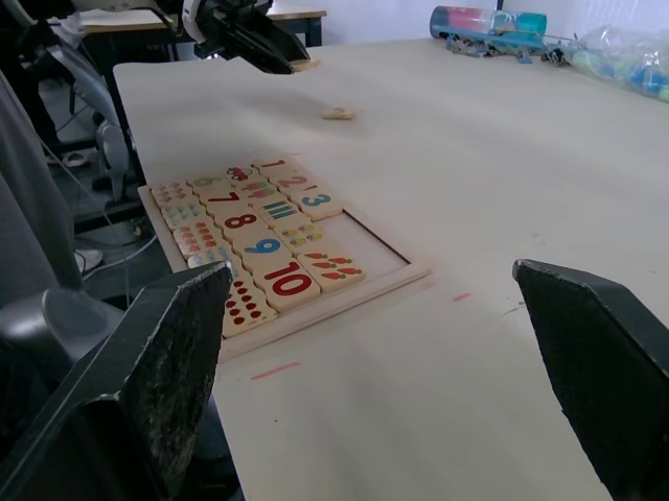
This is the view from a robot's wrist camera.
The distance from the camera to the point at (40,351) exceeds that to the point at (314,424) by 18.0 cm.
The point at (417,326) and the point at (414,406) sit about 4.8 cm from each other.
From the viewpoint of this photo, the point at (414,406) is 17.1 cm away.
Along the camera's viewing axis, the point at (600,457) is 7.1 cm out.
From the viewpoint of this photo, the point at (417,326) is 20.9 cm away.
Of the point at (181,423) and the point at (251,366), the more distant from the viewpoint is the point at (251,366).
